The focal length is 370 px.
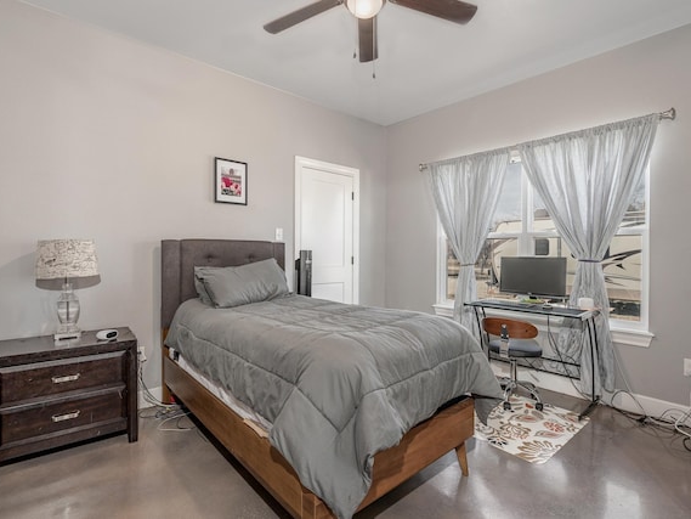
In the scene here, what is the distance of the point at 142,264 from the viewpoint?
113 inches

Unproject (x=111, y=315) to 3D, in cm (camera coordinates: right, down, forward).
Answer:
(-172, 41, 272)

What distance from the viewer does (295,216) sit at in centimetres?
381

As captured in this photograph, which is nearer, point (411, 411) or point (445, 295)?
point (411, 411)

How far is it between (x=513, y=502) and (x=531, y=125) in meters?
3.01

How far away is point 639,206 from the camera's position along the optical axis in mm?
2918

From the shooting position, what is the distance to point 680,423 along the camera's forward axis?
2608 mm

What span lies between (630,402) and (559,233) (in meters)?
1.39

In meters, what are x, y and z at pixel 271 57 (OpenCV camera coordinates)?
(-0.62, -1.67, 3.10)

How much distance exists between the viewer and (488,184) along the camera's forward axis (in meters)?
3.67

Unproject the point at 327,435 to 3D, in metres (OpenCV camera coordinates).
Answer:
(-0.07, 0.64, 1.35)

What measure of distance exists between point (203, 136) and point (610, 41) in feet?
10.8

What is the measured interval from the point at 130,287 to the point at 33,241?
25.9 inches

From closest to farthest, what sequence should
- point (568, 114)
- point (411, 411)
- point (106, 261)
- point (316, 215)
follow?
point (411, 411)
point (106, 261)
point (568, 114)
point (316, 215)

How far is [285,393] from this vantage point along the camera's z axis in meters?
1.52

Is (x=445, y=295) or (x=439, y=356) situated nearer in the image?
(x=439, y=356)

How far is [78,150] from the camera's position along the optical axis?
257 centimetres

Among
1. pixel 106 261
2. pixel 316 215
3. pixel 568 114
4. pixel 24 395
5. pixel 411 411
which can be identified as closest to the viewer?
pixel 411 411

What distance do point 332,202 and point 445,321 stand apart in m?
2.43

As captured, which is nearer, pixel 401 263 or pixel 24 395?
pixel 24 395

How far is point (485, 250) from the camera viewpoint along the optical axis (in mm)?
3847

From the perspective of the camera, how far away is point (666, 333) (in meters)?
2.73

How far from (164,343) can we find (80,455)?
0.85 meters
